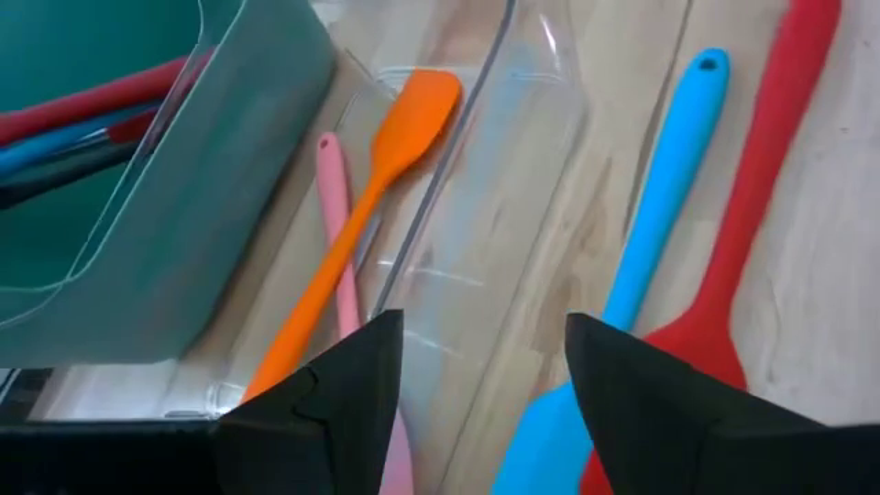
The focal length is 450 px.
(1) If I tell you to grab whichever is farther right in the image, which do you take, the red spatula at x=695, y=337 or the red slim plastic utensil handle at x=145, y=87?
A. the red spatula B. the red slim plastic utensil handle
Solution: A
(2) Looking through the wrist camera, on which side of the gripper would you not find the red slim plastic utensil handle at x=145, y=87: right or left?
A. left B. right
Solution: B
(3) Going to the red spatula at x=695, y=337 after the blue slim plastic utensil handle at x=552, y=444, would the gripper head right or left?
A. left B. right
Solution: B
